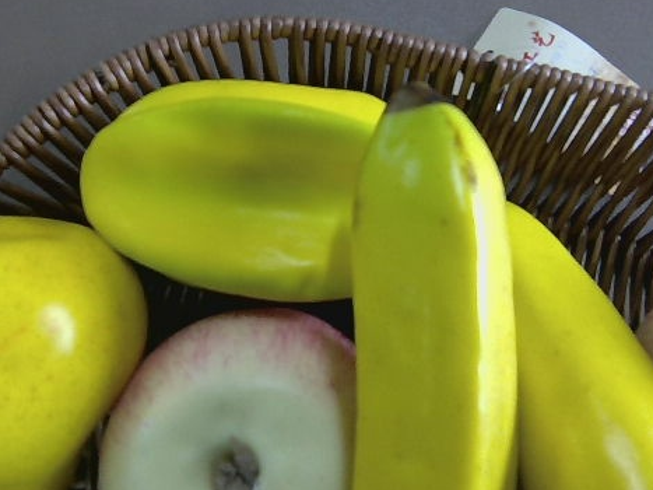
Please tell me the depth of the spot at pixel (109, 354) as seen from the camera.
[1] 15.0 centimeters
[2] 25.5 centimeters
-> 1
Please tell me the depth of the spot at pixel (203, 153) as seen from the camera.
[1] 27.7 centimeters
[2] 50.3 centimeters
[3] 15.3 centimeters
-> 3
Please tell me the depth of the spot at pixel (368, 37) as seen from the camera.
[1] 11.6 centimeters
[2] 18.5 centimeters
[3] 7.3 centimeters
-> 2
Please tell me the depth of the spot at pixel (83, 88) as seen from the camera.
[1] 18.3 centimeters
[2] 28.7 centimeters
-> 1
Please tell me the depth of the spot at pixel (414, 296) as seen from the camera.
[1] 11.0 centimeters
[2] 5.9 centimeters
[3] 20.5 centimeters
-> 1
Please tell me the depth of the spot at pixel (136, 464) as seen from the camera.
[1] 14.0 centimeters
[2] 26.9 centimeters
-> 1
